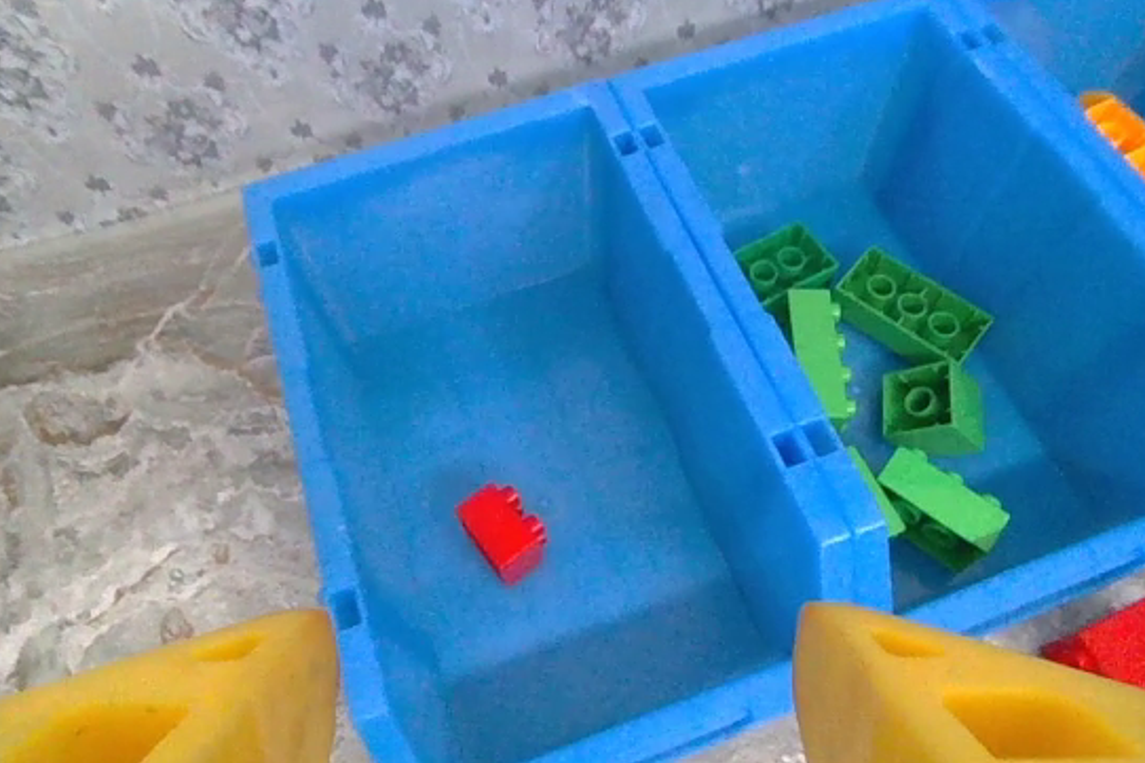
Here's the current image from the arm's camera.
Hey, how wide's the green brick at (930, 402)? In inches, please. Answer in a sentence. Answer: A gripper closing on the green brick at (930, 402) needs an opening of about 1.6 inches.
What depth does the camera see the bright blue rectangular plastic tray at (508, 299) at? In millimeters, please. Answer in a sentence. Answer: The camera sees the bright blue rectangular plastic tray at (508, 299) at a depth of 417 millimeters.
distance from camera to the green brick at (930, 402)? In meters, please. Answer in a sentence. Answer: From where the picture was taken, the green brick at (930, 402) is about 0.361 meters away.
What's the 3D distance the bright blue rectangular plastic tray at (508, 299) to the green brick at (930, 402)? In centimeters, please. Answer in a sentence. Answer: A string stretched from the bright blue rectangular plastic tray at (508, 299) to the green brick at (930, 402) would measure 20.1 centimeters.
